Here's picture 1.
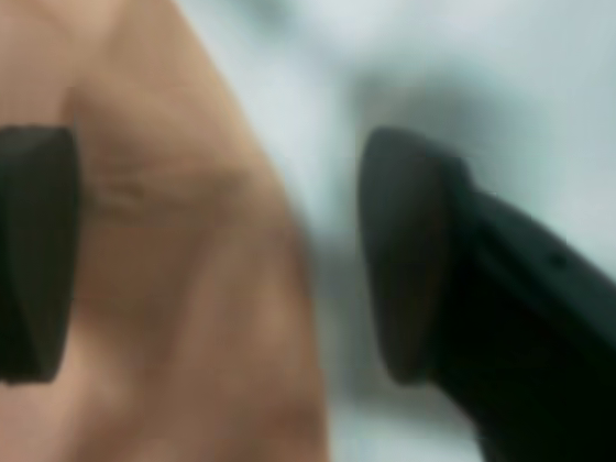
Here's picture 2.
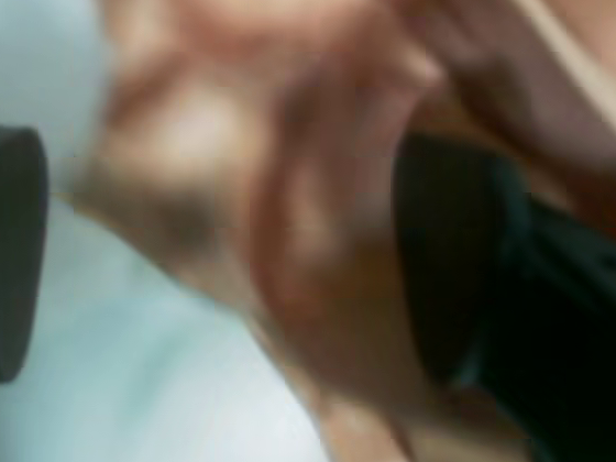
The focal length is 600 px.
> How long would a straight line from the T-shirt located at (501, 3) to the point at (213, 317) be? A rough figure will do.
5 inches
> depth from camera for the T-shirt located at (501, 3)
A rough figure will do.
7 inches
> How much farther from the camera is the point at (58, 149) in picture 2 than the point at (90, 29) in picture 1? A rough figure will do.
4 inches
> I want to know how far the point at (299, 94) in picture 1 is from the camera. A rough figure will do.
6 inches
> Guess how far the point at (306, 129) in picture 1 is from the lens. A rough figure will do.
6 inches
